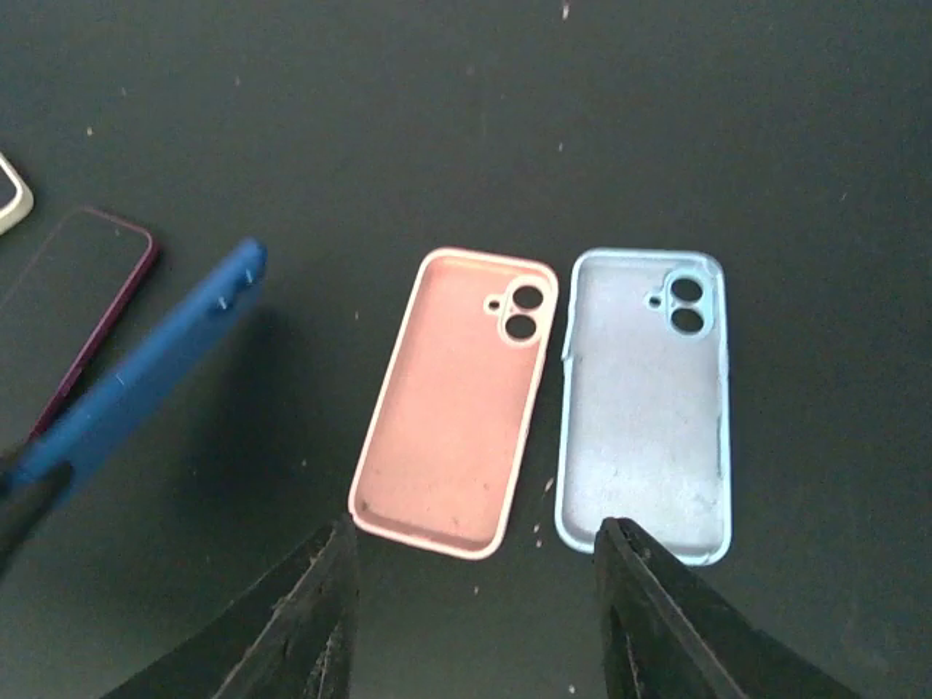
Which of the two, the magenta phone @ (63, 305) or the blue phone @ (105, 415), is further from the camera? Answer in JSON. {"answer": "magenta phone"}
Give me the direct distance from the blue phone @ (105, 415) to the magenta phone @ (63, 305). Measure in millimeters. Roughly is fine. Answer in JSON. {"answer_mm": 150}
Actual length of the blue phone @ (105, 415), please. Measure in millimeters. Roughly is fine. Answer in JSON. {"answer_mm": 128}
